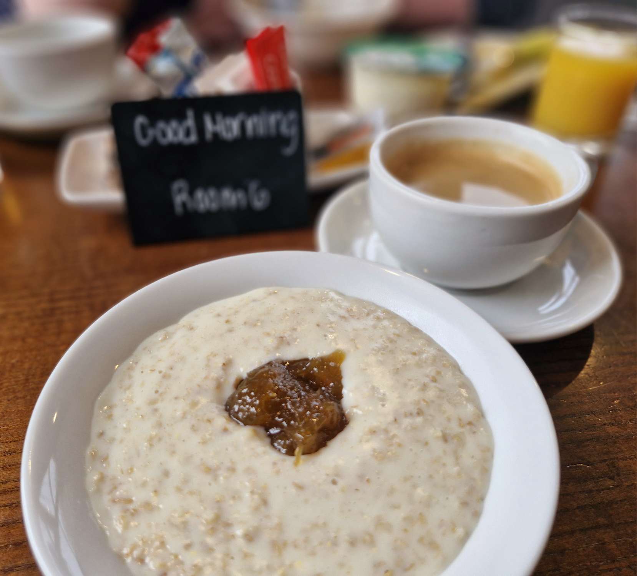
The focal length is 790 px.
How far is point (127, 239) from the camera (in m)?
0.467
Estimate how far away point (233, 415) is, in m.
0.324
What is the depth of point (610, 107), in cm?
54.9
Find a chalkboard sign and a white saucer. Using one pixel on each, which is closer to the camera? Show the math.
Chalkboard sign: pixel (213, 165), depth ~ 45.1 cm
White saucer: pixel (515, 302), depth ~ 39.4 cm
Compare the depths: 39.4 < 45.1
Closer: white saucer
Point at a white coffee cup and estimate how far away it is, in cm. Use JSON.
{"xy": [465, 225], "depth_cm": 35.9}
